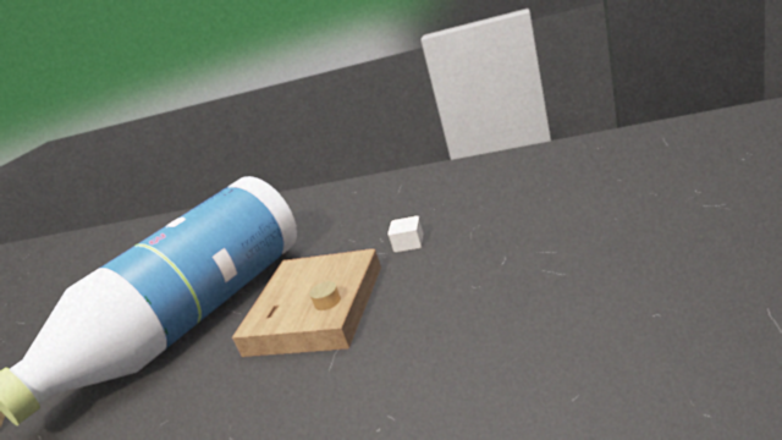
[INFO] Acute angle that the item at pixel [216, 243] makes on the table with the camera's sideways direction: 55°
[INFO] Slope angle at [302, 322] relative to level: 0°
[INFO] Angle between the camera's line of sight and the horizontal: 26°
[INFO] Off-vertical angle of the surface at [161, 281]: 31°
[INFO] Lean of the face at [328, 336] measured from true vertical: 0°
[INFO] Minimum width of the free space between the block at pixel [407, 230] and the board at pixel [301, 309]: 1.9 cm
